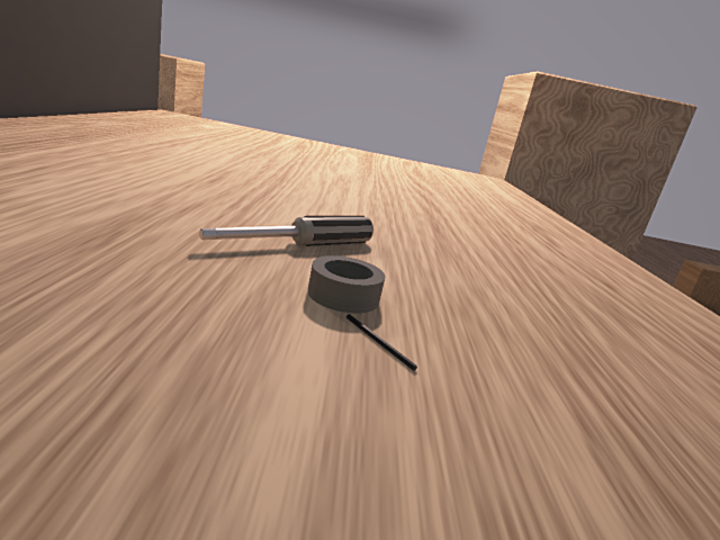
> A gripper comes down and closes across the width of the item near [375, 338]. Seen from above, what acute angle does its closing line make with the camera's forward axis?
52 deg.
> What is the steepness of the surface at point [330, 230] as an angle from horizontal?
68 deg.
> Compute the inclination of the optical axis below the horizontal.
20 deg.
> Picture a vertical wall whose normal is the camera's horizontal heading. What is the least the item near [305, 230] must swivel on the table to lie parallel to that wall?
39 deg.
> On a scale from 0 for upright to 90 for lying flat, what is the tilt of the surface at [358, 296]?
0 deg.
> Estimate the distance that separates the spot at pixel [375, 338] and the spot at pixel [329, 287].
5 centimeters.
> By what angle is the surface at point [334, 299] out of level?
90 deg.
